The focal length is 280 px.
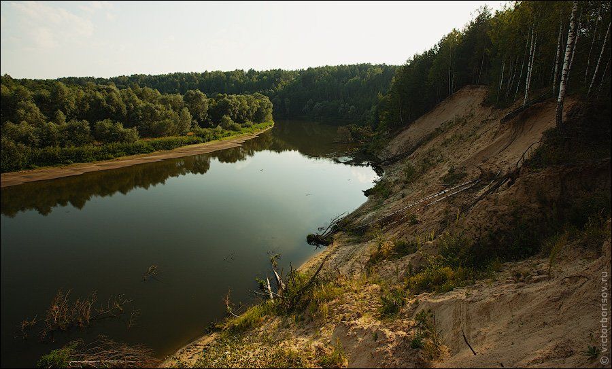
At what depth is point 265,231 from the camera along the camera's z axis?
20.0m

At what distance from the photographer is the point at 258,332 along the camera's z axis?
1003 cm

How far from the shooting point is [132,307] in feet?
41.1

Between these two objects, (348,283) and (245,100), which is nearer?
(348,283)

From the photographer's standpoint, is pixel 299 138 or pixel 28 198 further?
pixel 299 138

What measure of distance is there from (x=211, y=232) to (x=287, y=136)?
173 feet

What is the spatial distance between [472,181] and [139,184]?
3326 centimetres

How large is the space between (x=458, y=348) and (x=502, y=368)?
4.08 feet

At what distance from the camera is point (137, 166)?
39.8 metres

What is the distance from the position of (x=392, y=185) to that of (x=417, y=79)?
85.6 feet

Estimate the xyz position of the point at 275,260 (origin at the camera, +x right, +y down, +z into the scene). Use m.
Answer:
(-1.77, 4.45, 16.39)

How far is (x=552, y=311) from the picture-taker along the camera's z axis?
6.31 meters

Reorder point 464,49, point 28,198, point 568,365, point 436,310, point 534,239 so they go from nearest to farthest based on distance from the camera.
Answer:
point 568,365 < point 436,310 < point 534,239 < point 28,198 < point 464,49

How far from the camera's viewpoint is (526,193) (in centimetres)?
1036

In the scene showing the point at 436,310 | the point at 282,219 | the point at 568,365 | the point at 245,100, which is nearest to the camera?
the point at 568,365

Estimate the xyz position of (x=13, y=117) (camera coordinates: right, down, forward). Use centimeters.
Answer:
(-3985, -919, 3825)

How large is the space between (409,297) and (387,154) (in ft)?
108

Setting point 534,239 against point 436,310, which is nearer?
point 436,310

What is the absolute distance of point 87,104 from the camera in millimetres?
46594

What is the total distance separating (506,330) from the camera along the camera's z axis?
6508mm

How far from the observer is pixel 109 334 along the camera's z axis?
36.5 feet

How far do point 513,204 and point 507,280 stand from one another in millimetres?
3634

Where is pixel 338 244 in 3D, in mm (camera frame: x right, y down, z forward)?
(2020, 3707, 17172)
